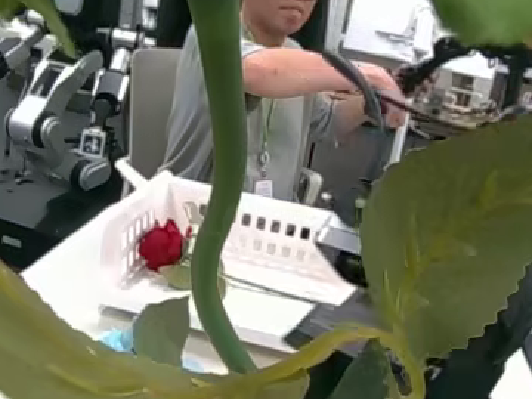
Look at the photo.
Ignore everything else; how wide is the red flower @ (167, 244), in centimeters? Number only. 6.5
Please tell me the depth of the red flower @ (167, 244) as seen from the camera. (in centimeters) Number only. 82.7
